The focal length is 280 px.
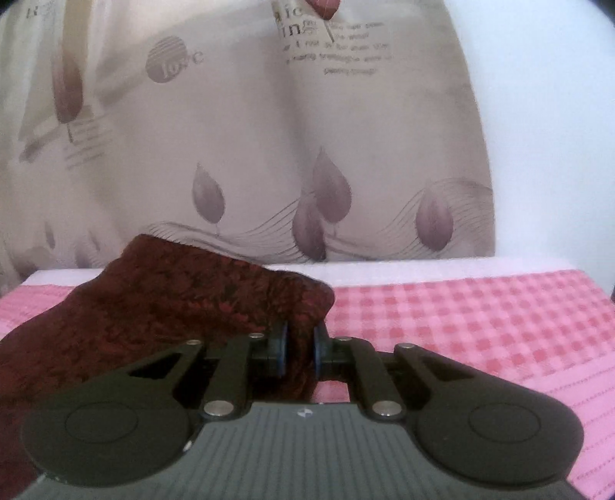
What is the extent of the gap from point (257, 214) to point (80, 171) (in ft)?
1.174

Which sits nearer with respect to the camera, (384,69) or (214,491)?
(214,491)

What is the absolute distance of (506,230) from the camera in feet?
1.079

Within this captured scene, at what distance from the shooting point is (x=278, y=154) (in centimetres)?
35.7

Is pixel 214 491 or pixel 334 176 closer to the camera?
pixel 214 491

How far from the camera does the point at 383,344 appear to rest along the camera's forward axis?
23.6cm

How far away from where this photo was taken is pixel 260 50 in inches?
11.72

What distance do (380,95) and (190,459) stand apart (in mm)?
347

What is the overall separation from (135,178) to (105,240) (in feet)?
0.490

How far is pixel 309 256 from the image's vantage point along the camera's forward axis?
0.407 m

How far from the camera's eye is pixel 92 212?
435 mm

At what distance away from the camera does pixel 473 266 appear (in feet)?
1.071

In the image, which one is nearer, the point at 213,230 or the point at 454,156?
the point at 454,156

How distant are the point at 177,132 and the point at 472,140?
0.408 m

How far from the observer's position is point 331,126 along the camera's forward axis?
29.5 centimetres

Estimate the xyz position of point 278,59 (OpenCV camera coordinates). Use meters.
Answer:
(-0.029, -0.249, 0.299)

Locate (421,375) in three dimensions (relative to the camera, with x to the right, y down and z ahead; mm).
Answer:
(32, 31, 66)
